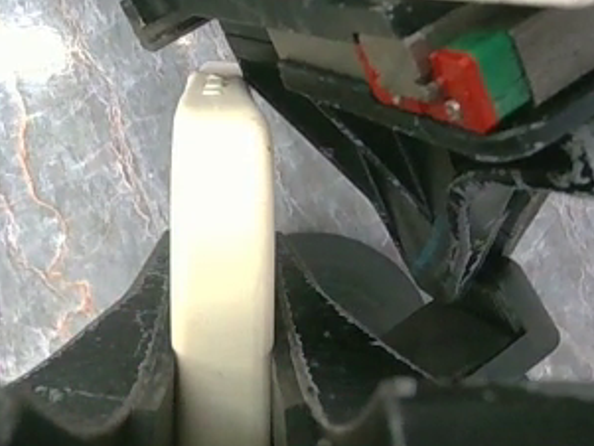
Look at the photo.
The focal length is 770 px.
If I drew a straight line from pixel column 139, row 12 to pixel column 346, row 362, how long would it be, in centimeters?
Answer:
7.5 cm.
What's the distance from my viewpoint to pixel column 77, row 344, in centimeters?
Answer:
9.4 cm.
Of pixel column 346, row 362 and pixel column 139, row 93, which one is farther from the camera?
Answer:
Pixel column 139, row 93.
